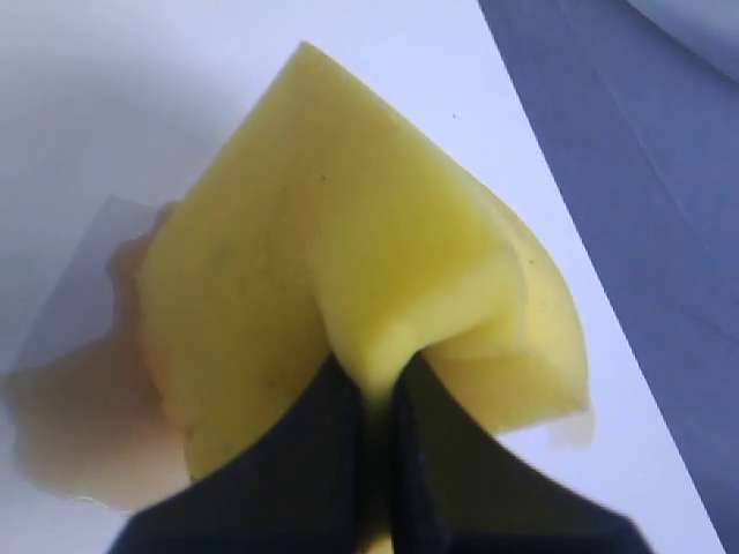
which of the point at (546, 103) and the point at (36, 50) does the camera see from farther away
The point at (546, 103)

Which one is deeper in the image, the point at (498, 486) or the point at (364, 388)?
The point at (364, 388)

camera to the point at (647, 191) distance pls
80.6 cm

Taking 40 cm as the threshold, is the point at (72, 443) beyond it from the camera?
No

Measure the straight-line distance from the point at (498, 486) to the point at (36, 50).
22.2 cm

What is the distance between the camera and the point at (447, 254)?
10.4 cm

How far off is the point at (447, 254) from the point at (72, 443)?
14.7 cm

